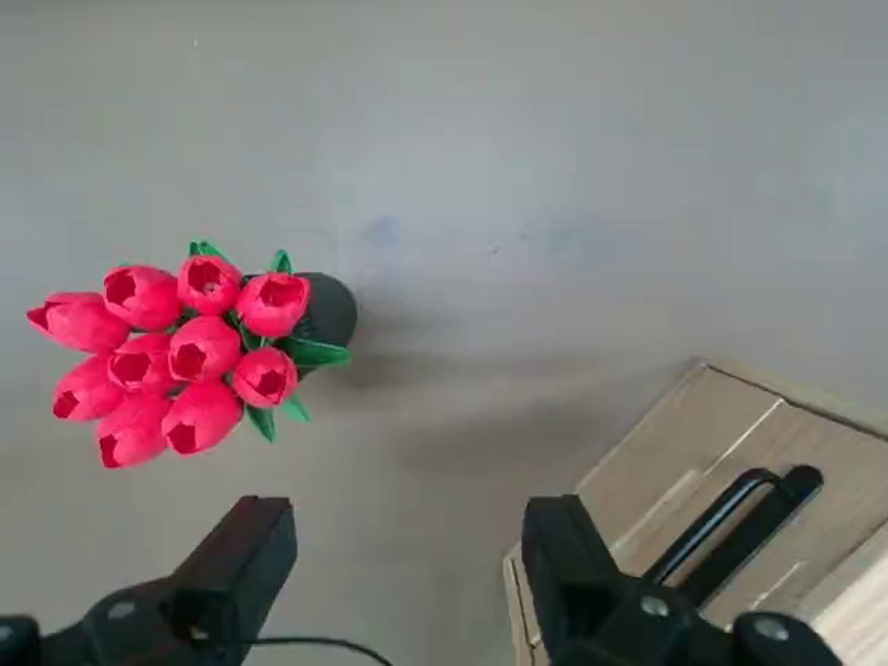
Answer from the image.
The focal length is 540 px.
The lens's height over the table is 0.596 metres.
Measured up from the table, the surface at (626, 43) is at 0.000 metres.
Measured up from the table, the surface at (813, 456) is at 0.235 metres.
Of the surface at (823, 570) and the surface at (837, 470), the surface at (823, 570) is higher.
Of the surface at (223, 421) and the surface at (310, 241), the surface at (310, 241) is lower.
